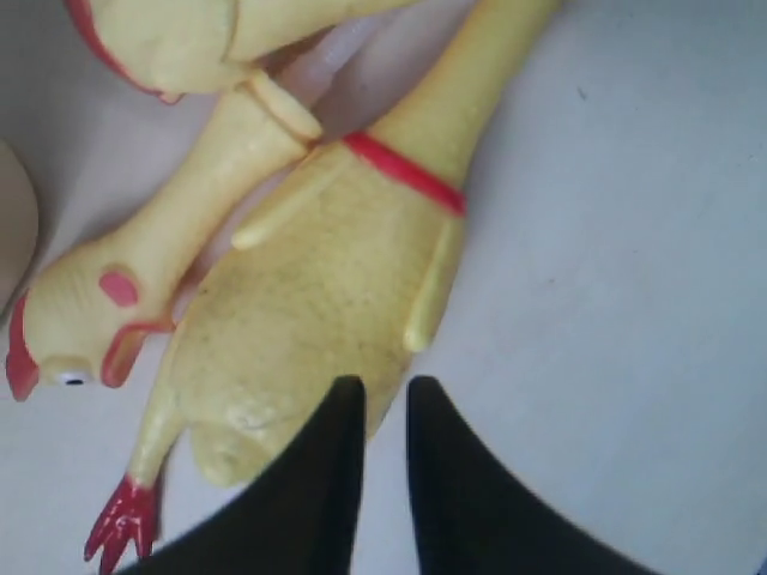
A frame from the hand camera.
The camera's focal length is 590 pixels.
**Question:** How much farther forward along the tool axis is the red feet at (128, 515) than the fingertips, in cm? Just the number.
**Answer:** 10.2

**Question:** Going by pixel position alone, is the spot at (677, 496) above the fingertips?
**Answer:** no

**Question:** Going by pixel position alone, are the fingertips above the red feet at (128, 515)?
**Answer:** yes

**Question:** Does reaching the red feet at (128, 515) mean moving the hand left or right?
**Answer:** left

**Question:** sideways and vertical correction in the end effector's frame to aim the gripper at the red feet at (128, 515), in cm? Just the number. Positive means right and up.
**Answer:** [-11.1, -12.2]

